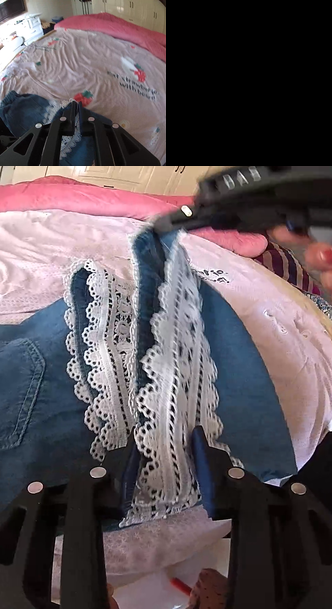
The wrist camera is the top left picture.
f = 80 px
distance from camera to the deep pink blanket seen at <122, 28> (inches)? 17.4 in
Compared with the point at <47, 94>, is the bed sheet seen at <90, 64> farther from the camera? yes
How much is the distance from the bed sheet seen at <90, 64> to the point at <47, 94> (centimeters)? 21.6 cm
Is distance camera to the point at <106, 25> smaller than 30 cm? no
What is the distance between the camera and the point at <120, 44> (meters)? 0.419 m
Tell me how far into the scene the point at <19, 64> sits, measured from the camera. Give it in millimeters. 371 mm
